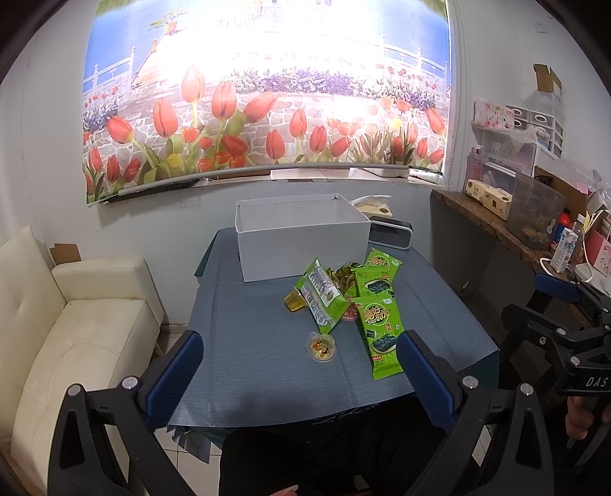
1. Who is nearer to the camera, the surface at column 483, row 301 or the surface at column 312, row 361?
the surface at column 312, row 361
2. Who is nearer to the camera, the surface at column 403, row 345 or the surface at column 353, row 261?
the surface at column 403, row 345
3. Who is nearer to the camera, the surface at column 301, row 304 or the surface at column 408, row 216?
the surface at column 301, row 304
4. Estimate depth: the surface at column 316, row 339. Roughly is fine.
approx. 35 cm
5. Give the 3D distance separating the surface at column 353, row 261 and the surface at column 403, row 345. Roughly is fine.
approx. 45 cm
